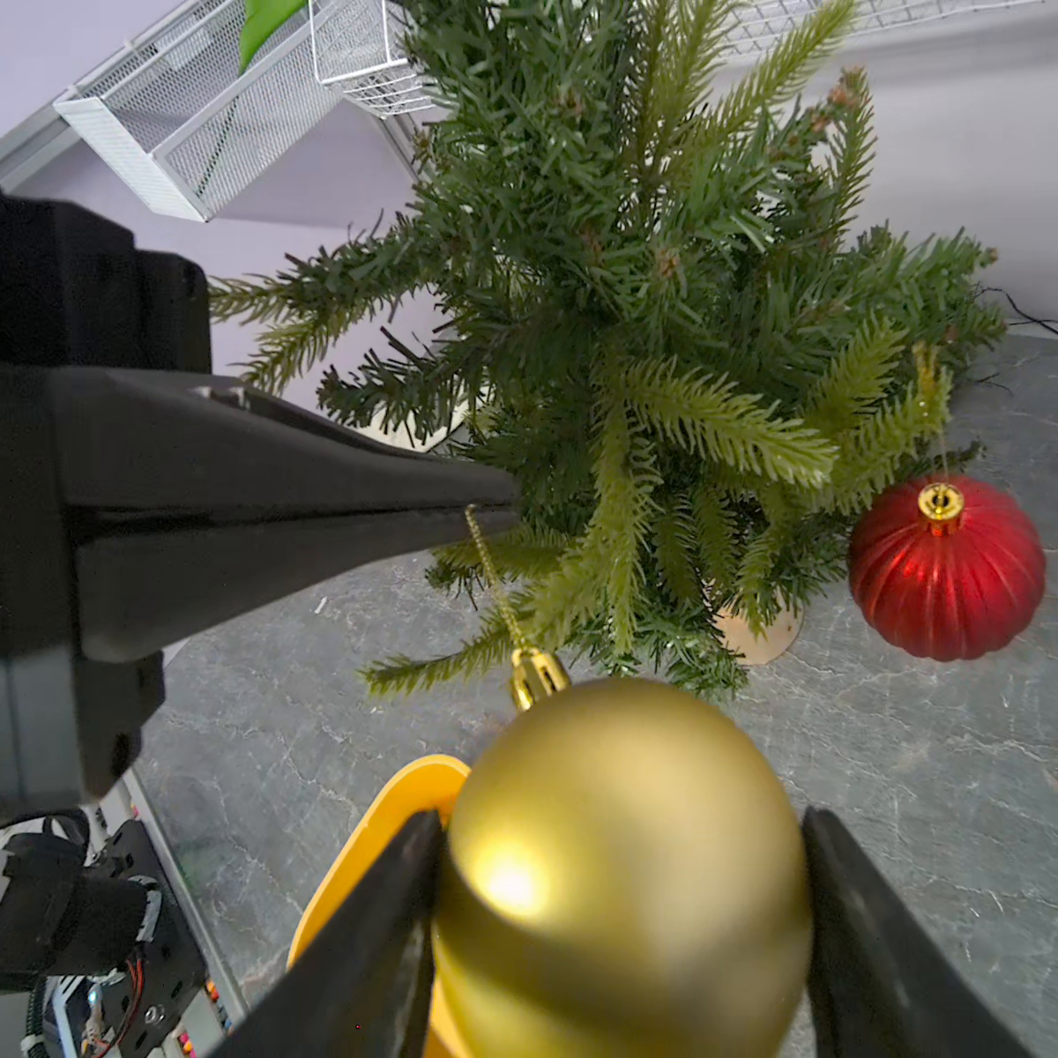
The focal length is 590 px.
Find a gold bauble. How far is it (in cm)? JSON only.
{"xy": [622, 927], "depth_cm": 7.0}
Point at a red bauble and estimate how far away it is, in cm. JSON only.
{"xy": [945, 548], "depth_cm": 16.8}
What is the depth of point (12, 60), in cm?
52.9
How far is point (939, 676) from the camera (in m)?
0.37
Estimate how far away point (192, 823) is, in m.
0.55
